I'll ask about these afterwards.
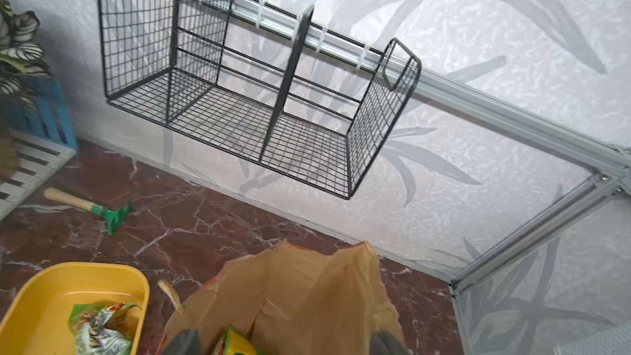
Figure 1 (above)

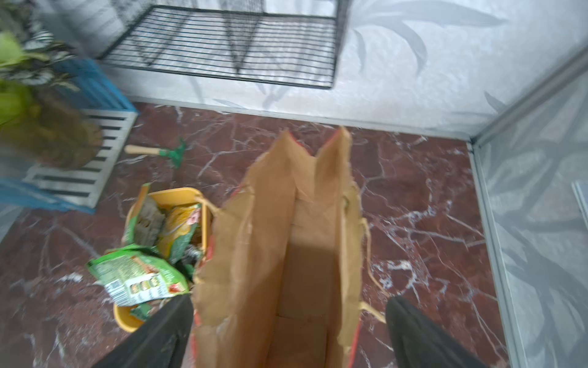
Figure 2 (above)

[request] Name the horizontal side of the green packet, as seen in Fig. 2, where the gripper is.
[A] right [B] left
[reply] [A] right
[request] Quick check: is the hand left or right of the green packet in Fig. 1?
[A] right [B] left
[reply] [A] right
